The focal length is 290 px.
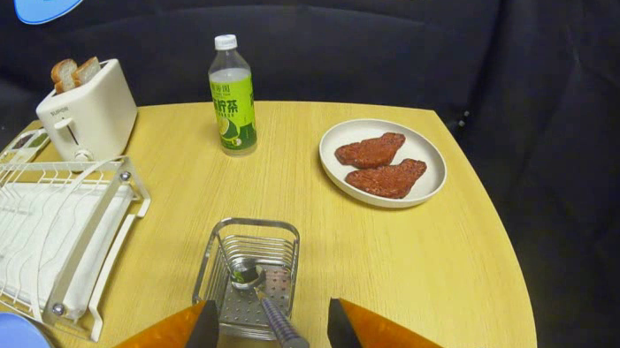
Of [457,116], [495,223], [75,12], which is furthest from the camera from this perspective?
[457,116]

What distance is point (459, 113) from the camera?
29.78 inches

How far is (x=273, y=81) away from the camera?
637 mm

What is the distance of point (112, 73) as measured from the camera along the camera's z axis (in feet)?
1.323

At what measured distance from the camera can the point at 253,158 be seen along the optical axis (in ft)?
1.418

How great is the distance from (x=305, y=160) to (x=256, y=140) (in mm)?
85

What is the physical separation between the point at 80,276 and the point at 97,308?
51mm

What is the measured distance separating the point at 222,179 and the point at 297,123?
0.631ft

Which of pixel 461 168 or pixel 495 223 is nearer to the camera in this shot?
pixel 495 223

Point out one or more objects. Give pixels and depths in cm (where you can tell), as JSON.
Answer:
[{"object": "white toaster", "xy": [88, 113], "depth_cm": 33.2}, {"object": "green-labelled bottle", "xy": [233, 97], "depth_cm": 36.2}, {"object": "white plate", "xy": [340, 173], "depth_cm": 40.5}, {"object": "white wire dish rack", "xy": [43, 242]}, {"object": "metal mesh basket", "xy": [236, 313]}, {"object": "wooden table", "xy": [411, 269], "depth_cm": 29.7}]

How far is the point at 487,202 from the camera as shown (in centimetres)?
38.5

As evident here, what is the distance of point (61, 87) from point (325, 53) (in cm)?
53.8

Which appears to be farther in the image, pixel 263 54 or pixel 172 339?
pixel 263 54

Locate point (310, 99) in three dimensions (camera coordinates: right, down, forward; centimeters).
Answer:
(0.5, -20.7, 68.1)

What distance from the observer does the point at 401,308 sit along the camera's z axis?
0.259 meters

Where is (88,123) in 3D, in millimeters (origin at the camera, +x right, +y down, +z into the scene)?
(-331, -97, 341)

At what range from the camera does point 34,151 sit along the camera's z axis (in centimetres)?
40.9

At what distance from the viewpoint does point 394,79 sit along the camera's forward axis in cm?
66.5
